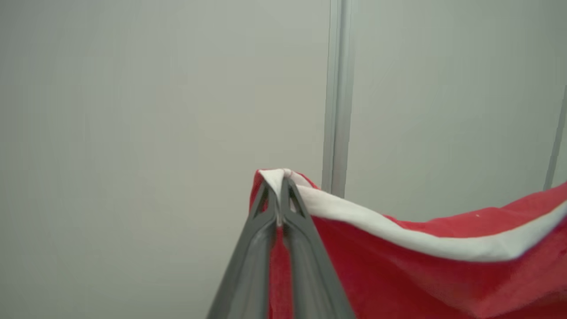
Query: What's the length of the vector from pixel (297, 132) to pixel (490, 149)?
1) 2.50 metres
2) 0.89 metres
3) 1.49 metres
4) 0.53 metres
Result: 4)
Query: between pixel (64, 78) and pixel (297, 132) which is further from camera
1) pixel (297, 132)
2) pixel (64, 78)
Result: 1)
Query: Identify the one closer to the camera: pixel (308, 99) or pixel (467, 197).
1) pixel (467, 197)
2) pixel (308, 99)
Result: 2)
Query: Camera distance of pixel (310, 61)?
1) 0.45 metres
2) 0.90 metres
Result: 1)
Query: Estimate the camera's range to pixel (490, 149).
1) 1.02 metres
2) 0.56 metres
Result: 2)
